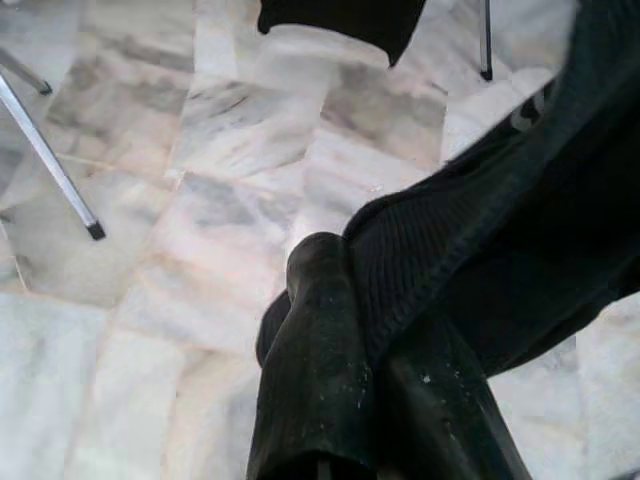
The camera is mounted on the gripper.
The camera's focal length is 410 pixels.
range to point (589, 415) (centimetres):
73.9
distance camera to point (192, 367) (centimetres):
70.6
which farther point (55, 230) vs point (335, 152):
point (335, 152)
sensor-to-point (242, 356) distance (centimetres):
72.4
